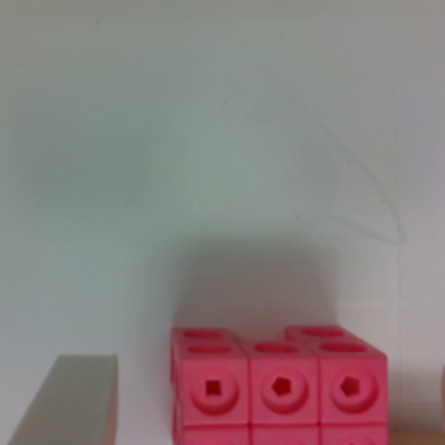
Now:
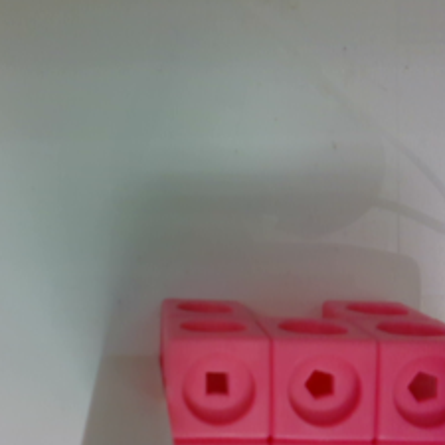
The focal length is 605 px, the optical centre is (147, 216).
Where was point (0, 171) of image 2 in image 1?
[59, 235]
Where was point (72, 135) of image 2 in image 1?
[109, 209]
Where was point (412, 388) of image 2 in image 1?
[343, 387]
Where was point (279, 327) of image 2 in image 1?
[254, 348]
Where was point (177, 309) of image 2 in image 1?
[183, 336]
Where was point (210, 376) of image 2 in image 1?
[208, 383]
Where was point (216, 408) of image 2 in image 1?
[213, 404]
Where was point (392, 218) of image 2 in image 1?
[338, 267]
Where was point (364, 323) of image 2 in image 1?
[313, 344]
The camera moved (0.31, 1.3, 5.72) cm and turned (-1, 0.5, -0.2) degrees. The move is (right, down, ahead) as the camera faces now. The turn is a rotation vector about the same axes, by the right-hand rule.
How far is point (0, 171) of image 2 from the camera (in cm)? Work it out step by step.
Same point in image 1: (59, 235)
Lens distortion: small
Corrected for the turn = (59, 235) rotated by (1, -0.5, 0.2) degrees = (54, 224)
Parallax in x = 54 - 0 = 54 px
Pixels from centre = 54 - 147 = -93 px
Depth = (focal length * move right - pixels from centre * move ahead) / parallax = (605 * 0.31 - (-93) * 5.72) / 54 = (187.55 - (-531.96)) / 54 = 719.51 / 54 = 13.3 cm
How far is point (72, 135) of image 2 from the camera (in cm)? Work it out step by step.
Same point in image 1: (109, 209)
Lens distortion: small
Corrected for the turn = (109, 209) rotated by (1, -0.5, 0.2) degrees = (104, 198)
Parallax in y = 198 - 135 = 63 px
Pixels from centre = 198 - 216 = -18 px
Depth = (focal length * move down - pixels from centre * move ahead) / parallax = (605 * 1.3 - (-18) * 5.72) / 63 = (786.5 - (-102.96)) / 63 = 889.46 / 63 = 14.1 cm
